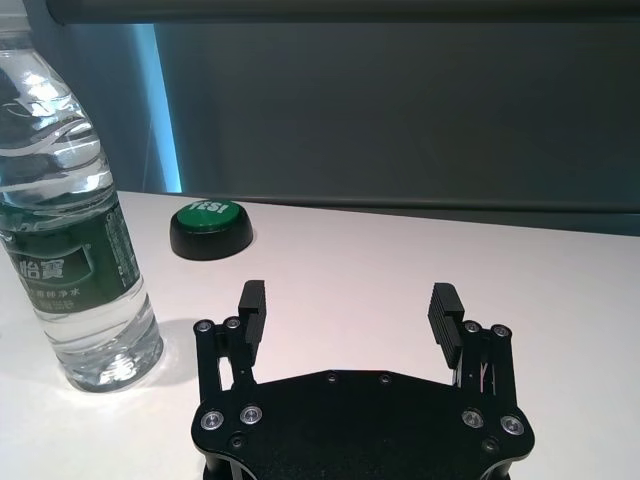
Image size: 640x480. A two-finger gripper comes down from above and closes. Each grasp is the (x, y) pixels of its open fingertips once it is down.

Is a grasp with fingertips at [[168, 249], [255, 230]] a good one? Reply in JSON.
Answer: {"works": true}

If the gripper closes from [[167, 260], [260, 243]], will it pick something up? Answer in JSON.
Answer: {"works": false, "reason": "slips"}

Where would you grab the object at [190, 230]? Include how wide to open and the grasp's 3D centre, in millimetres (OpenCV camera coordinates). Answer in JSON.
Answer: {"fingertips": [[167, 247], [256, 233]], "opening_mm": 90, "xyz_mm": [-112, -4, 406]}

